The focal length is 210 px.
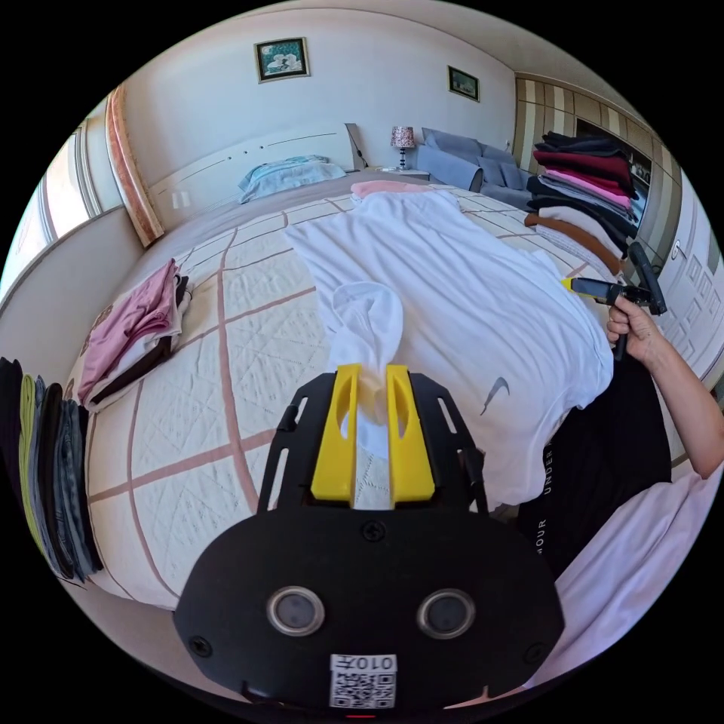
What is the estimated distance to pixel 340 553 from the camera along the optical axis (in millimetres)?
41

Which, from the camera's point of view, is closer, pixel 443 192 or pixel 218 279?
pixel 218 279

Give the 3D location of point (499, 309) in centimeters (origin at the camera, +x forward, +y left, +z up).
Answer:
(29.5, -21.8, 9.7)

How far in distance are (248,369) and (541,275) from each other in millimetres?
597

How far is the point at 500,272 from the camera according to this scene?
35.4 cm

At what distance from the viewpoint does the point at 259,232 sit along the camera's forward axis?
0.611 meters

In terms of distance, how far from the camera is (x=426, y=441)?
0.077 meters

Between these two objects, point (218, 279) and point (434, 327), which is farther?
point (218, 279)

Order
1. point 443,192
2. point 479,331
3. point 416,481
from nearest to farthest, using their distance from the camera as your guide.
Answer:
1. point 416,481
2. point 479,331
3. point 443,192

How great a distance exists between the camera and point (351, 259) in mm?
405

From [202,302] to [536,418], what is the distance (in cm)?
63.4

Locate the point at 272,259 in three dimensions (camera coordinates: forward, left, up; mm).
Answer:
(448, 225, 267)

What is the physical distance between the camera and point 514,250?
403 millimetres

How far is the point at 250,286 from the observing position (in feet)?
1.257

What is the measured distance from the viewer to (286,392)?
9.21 inches

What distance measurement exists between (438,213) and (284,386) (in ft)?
2.201

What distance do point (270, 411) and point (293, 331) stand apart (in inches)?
4.83

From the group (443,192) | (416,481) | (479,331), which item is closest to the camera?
(416,481)

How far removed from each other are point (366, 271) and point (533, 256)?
43.3 centimetres

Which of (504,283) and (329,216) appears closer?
(504,283)

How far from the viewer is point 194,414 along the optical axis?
22.2 cm

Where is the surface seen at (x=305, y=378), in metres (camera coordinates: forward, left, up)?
(0.241, 0.070, -0.011)

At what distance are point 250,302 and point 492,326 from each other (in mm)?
413
